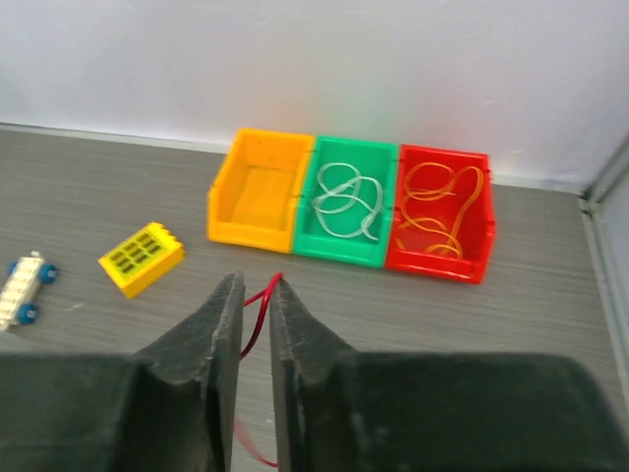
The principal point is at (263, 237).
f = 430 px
**Question:** Roughly where is the small white toy car relative to the camera, in cm? Use x right, y down, z forward for the axes and give x, y, z.
**Answer:** (-33.4, 9.6, 55.9)

